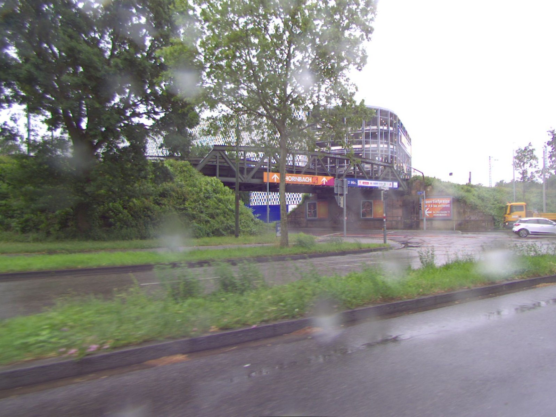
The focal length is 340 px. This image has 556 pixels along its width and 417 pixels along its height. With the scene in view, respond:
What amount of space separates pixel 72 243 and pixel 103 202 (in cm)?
755

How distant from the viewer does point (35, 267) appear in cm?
986

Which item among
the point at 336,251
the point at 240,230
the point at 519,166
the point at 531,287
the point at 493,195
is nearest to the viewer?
the point at 531,287

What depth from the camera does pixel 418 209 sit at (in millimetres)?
44207

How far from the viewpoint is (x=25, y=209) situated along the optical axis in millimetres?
18818

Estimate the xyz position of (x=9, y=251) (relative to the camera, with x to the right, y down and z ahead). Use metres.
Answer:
(-11.22, 1.71, 15.02)

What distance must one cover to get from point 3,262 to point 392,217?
4282 cm

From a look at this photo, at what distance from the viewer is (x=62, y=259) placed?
10.4m

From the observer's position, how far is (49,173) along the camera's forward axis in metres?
18.5

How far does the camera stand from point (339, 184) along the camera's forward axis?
27.9 m

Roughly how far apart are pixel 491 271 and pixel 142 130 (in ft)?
64.0

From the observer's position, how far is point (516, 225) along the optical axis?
26.3 meters

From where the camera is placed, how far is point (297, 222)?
5269 cm

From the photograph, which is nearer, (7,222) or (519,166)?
(7,222)

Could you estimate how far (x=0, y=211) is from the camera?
21.2 meters

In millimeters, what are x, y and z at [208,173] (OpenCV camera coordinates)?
(-6747, -3236, 33909)

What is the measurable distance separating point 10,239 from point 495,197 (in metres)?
52.1

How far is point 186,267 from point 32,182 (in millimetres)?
13896

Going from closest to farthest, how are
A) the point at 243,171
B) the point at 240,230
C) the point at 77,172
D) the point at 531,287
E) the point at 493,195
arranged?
the point at 531,287
the point at 77,172
the point at 240,230
the point at 243,171
the point at 493,195

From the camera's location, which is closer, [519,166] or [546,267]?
[546,267]

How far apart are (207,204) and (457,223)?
32182mm

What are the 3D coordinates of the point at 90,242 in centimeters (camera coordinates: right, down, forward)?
(-917, 159, 1735)

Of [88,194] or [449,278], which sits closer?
[449,278]
